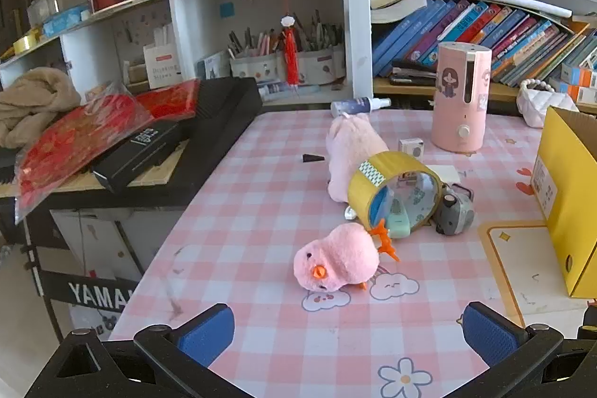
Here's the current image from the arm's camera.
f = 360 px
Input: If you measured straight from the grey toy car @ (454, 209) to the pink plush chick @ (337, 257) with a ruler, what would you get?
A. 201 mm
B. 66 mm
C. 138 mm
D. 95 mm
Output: C
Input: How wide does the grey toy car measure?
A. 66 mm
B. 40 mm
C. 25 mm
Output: B
